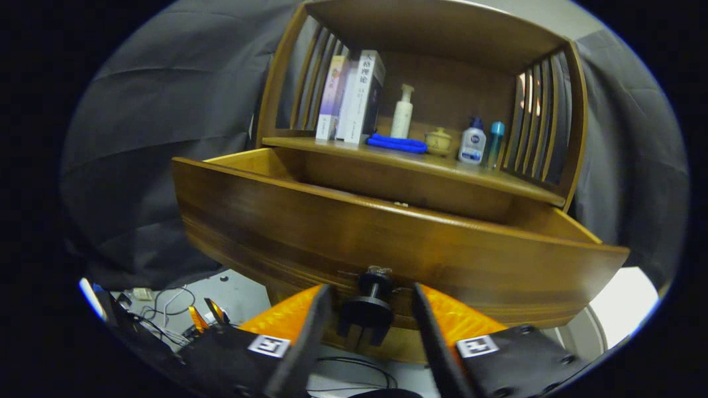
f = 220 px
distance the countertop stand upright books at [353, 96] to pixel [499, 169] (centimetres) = 46.1
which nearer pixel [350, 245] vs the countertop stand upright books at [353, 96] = pixel [350, 245]
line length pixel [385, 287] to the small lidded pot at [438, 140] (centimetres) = 46.7
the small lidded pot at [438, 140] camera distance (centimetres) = 49.2
